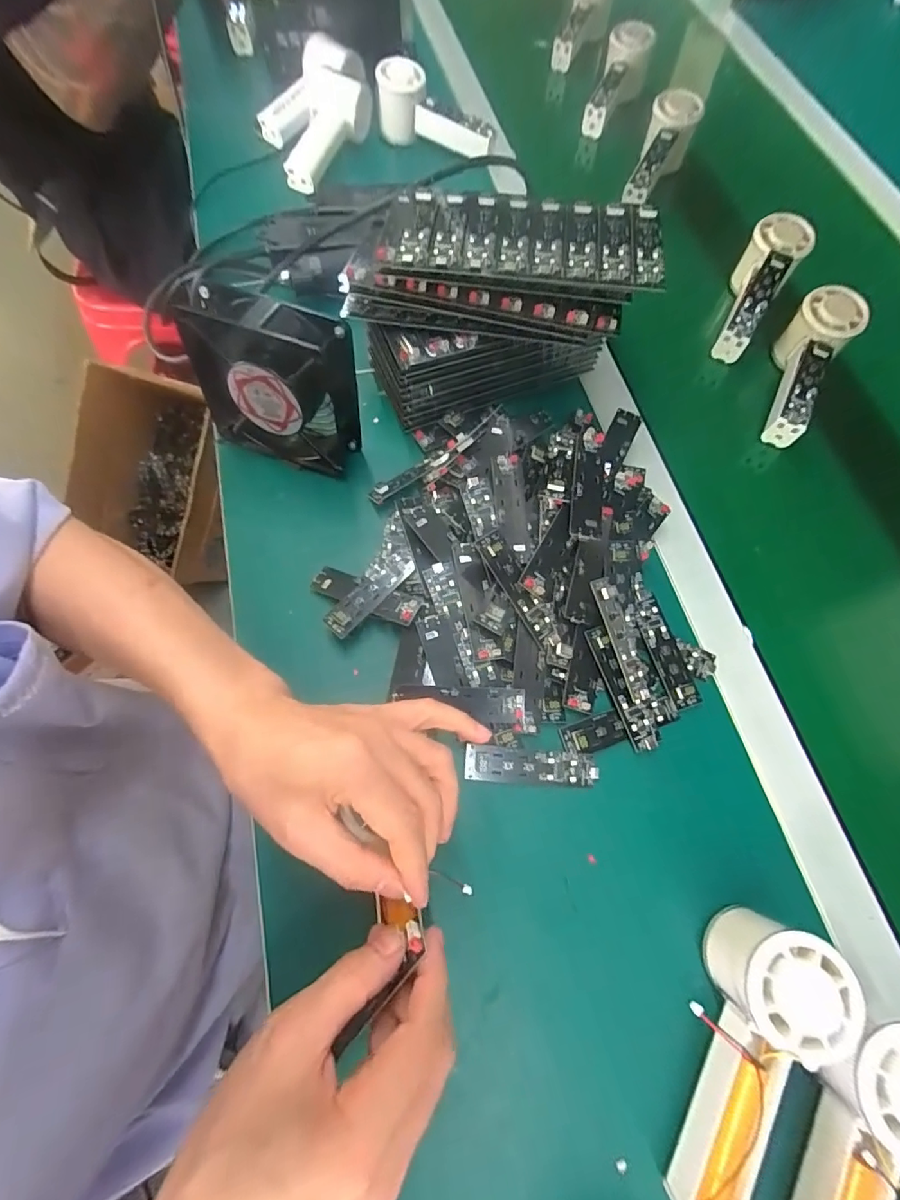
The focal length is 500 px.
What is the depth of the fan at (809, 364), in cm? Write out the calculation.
Edge pixels: (851, 288), (762, 442)
Actual span: about 16.9 cm
Span in pixels = sqrt((851 - 762)^2 + (442 - 288)^2) = 178 px
Depth = focal length * actual span / span in pixels = 500 * 16.9 / 178 = 47.5 cm
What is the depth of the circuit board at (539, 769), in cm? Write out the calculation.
Edge pixels: (464, 763), (599, 772)
Actual span: about 9.4 cm
Span in pixels = sqrt((599 - 464)^2 + (772 - 763)^2) = 135 px
Depth = focal length * actual span / span in pixels = 500 * 9.4 / 135 = 34.8 cm
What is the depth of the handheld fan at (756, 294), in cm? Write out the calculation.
Edge pixels: (803, 217), (710, 358)
Actual span: about 17.1 cm
Span in pixels = sqrt((803 - 710)^2 + (358 - 217)^2) = 169 px
Depth = focal length * actual span / span in pixels = 500 * 17.1 / 169 = 50.6 cm
